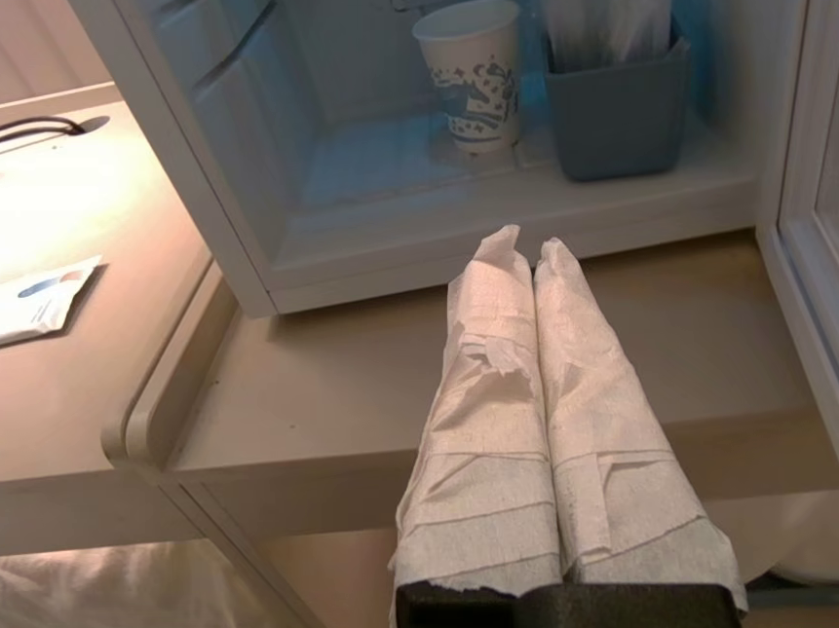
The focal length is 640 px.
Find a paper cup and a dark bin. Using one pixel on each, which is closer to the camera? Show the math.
Paper cup: pixel (466, 34), depth ≈ 41.4 cm
Dark bin: pixel (617, 105), depth ≈ 37.3 cm
Compare the depths: 37.3 < 41.4
Closer to the camera: dark bin
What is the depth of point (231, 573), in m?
0.694
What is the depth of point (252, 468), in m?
0.378
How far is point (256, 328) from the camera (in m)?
0.464
